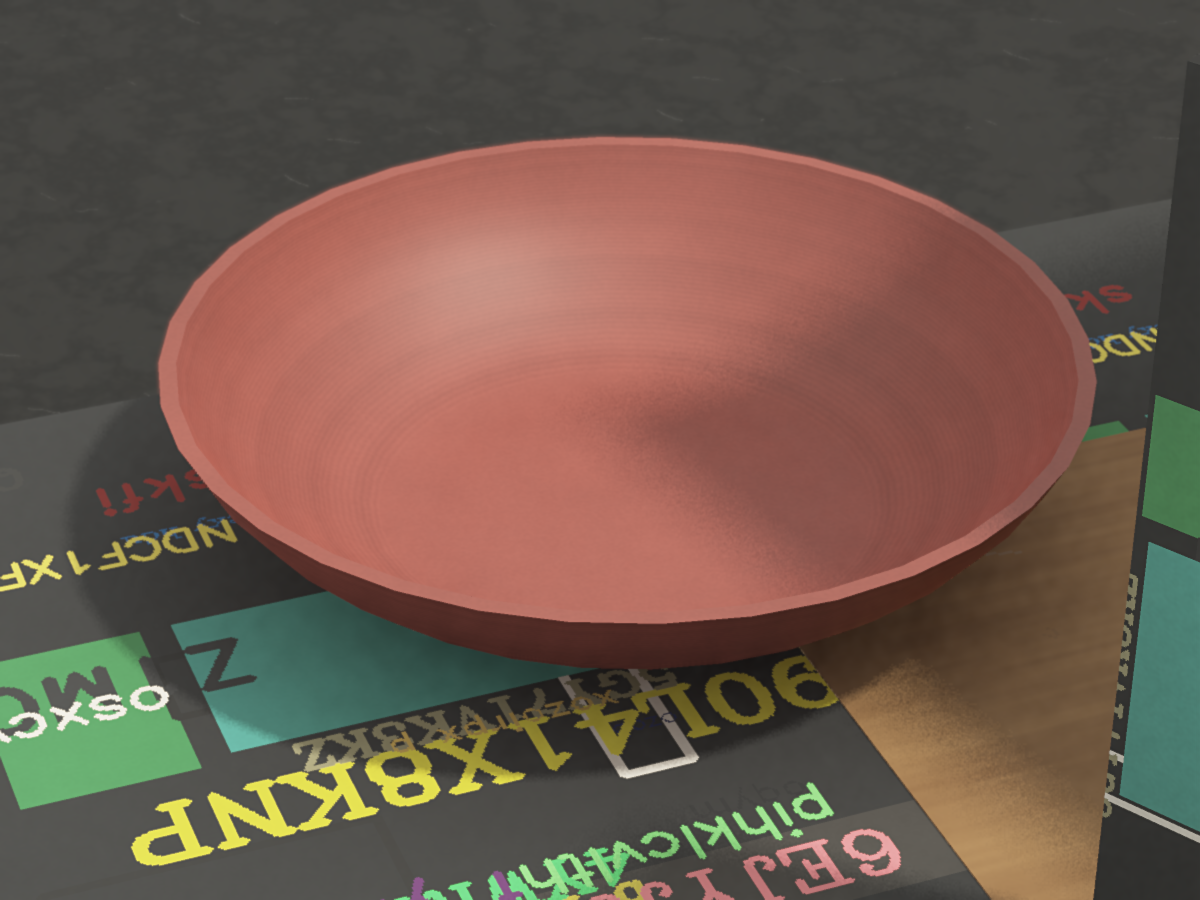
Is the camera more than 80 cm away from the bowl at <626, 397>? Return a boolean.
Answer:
False
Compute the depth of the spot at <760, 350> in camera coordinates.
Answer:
60.7 cm
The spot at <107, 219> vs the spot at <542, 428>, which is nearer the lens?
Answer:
The spot at <542, 428>
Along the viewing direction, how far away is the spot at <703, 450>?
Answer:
58.5 cm
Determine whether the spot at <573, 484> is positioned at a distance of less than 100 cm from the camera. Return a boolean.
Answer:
True
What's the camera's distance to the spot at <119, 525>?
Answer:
57.2 cm
